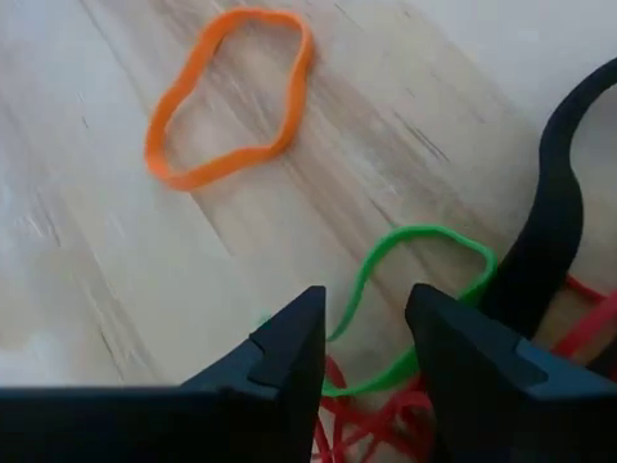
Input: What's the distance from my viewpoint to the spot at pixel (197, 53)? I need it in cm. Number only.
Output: 13.0
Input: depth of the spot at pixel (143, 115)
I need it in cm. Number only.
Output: 13.9
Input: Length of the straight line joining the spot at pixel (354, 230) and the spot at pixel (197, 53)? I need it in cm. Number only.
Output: 7.4
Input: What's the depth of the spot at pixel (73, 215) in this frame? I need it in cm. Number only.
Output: 14.8
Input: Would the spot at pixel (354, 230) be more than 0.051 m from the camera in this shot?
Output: yes
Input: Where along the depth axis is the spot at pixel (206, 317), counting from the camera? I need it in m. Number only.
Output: 0.126
